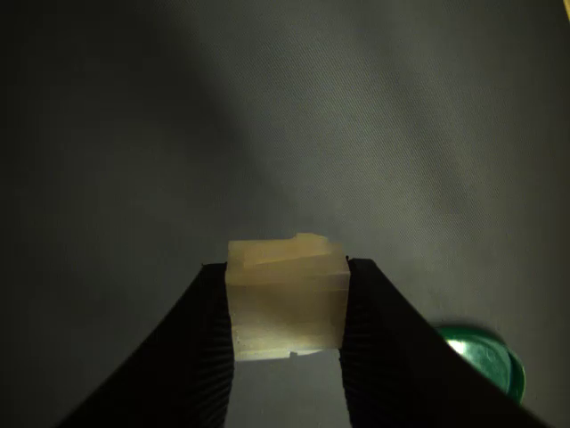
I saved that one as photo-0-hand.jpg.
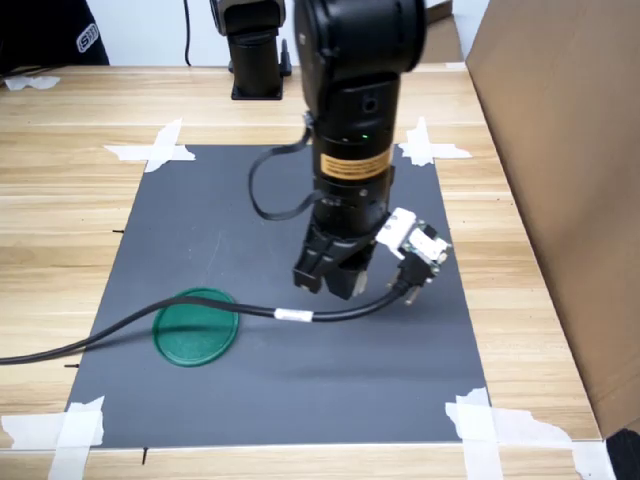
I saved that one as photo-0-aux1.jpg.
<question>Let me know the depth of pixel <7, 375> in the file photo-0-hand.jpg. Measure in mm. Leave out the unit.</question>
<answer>226</answer>
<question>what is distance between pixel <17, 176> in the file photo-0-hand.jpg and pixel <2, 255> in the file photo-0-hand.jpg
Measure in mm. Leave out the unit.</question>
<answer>32</answer>
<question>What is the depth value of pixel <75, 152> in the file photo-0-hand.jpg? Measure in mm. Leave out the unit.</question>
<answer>191</answer>
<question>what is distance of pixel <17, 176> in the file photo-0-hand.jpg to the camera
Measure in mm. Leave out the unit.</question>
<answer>191</answer>
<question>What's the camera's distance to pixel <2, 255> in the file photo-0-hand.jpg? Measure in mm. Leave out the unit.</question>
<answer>203</answer>
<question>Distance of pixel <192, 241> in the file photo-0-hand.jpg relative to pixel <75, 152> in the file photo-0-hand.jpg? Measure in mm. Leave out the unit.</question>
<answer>53</answer>
